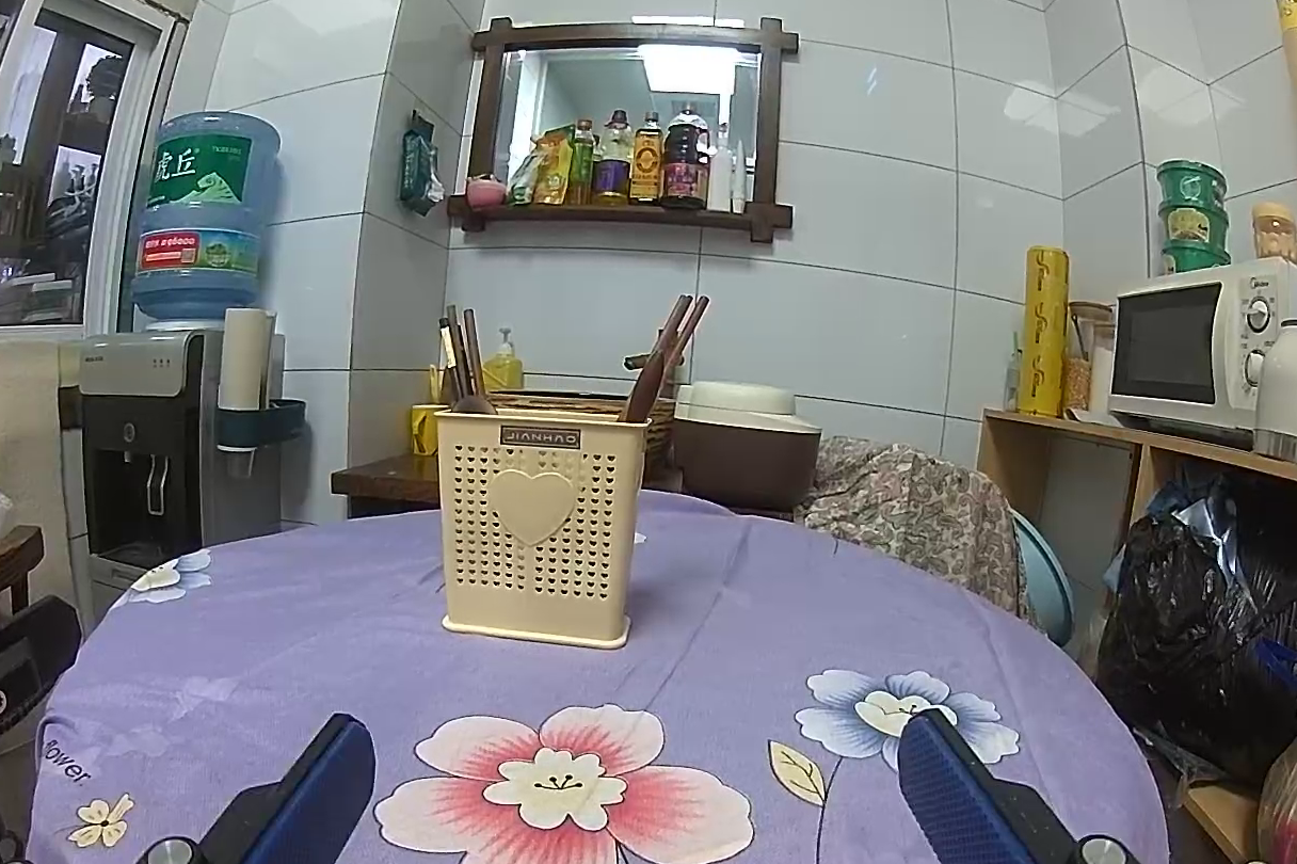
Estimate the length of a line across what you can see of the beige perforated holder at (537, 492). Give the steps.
True size ≈ 13.2 cm
Edge pixels: (441, 517), (634, 534)
Apparent size = √((634 − 441)² + (534 − 517)²) = 194 px
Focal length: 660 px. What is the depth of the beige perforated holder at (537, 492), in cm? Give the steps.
Depth = focal length × true size / apparent size = 660 × 13.2 / 194 = 44.9 cm
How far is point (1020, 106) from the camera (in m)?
1.162
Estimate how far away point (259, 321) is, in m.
0.889
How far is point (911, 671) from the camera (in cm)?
42.9
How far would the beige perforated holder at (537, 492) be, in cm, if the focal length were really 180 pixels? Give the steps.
Depth = focal length × true size / apparent size = 180 × 13.2 / 194 = 12.2 cm
